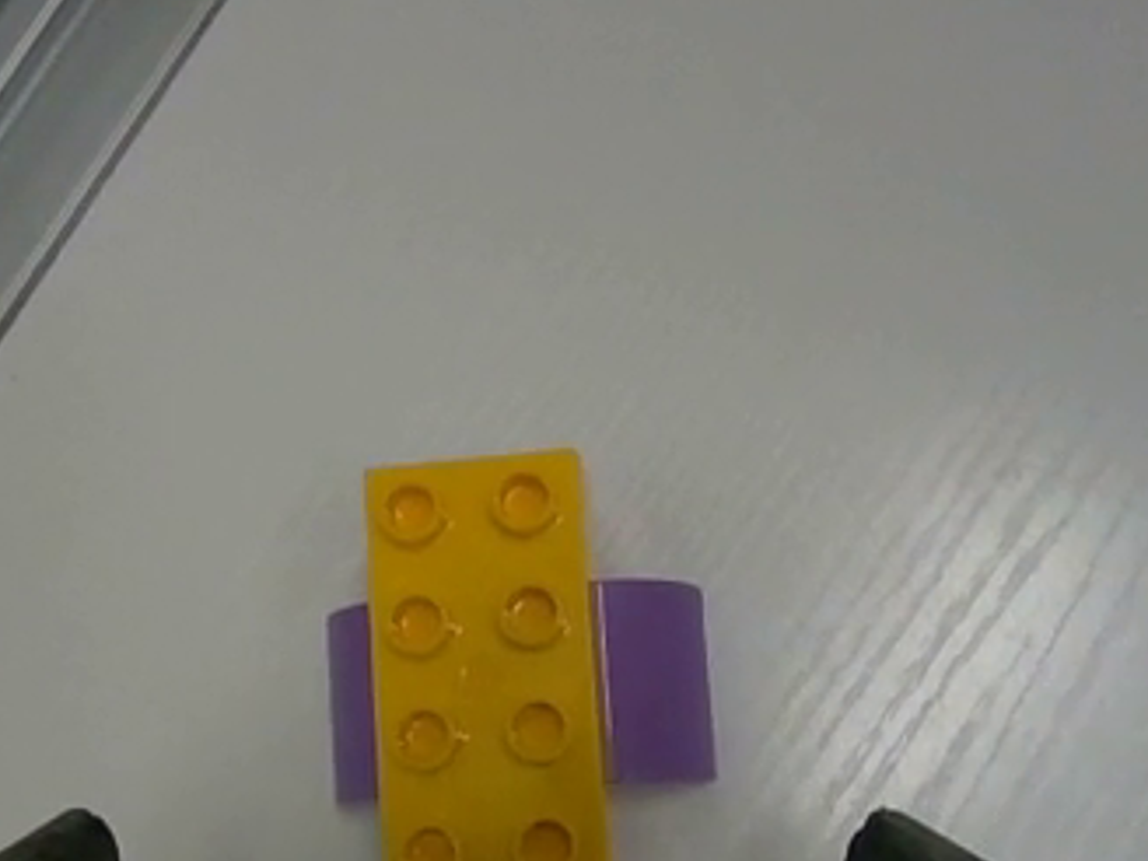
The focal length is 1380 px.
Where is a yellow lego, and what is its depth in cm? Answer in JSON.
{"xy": [484, 631], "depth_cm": 19.4}
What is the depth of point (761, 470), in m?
0.227
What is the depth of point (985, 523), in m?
0.221
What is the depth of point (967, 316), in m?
0.226
